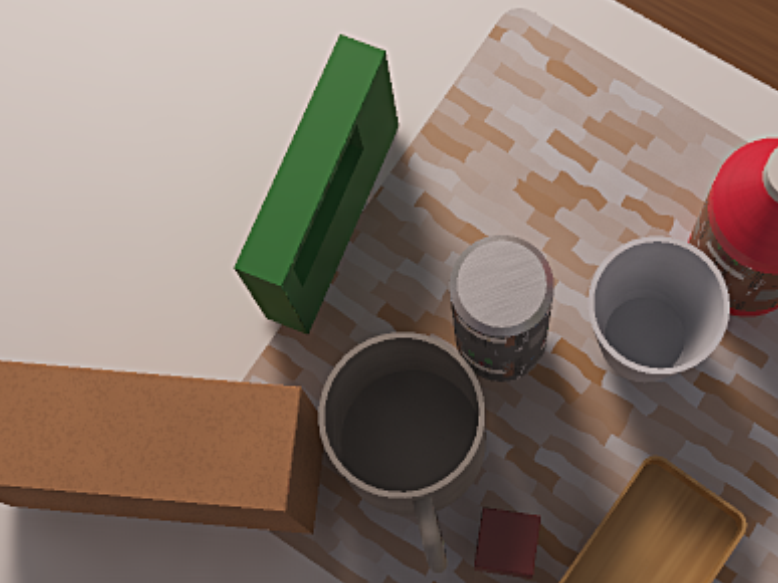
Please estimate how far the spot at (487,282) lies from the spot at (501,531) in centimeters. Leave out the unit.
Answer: 15.3
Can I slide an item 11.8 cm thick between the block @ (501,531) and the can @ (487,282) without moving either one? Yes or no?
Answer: no
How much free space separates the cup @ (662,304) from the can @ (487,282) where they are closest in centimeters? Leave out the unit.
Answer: 1.9
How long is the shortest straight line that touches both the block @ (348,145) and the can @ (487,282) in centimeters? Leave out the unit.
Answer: 7.9
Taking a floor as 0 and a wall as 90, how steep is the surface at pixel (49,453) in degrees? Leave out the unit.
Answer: 0
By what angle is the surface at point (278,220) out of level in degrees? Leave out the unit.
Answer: 0
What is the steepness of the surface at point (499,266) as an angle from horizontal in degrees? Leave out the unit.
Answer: 0
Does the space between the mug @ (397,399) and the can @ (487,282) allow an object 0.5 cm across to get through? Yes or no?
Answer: yes
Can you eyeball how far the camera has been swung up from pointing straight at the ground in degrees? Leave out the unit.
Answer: 14
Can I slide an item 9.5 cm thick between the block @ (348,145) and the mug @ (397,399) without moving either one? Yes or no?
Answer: no
